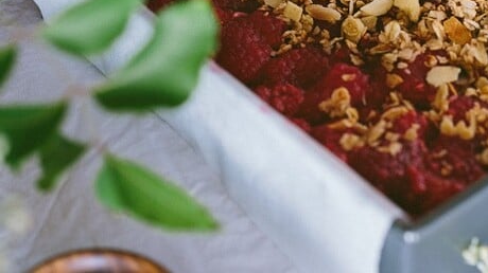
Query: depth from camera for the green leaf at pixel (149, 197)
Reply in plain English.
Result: 40.8 centimetres.
